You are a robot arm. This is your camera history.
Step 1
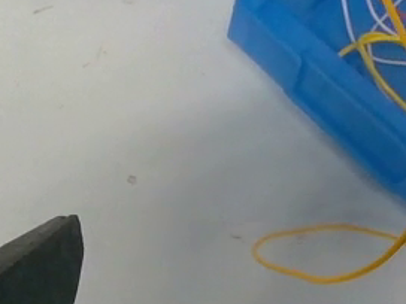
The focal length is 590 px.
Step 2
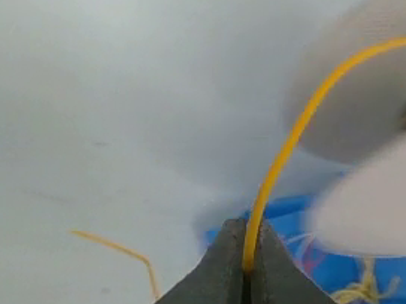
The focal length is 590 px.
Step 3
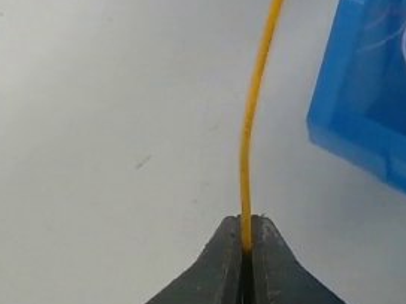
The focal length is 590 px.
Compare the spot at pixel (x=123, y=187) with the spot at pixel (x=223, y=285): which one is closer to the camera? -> The spot at pixel (x=223, y=285).
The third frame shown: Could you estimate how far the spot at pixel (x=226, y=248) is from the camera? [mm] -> About 116 mm.
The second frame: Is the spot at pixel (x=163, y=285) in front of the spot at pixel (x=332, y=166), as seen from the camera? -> Yep.
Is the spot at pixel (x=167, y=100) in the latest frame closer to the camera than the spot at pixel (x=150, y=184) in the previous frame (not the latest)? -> Yep.
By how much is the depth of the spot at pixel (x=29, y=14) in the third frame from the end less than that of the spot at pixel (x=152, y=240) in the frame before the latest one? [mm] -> 135 mm.
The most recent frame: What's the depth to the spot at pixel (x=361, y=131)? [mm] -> About 262 mm.
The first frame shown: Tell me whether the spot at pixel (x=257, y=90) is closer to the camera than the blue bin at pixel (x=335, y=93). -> Nope.
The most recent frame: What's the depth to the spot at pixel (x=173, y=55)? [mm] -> About 361 mm.
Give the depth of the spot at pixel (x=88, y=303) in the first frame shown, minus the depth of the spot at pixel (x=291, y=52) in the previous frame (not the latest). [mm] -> -315 mm.
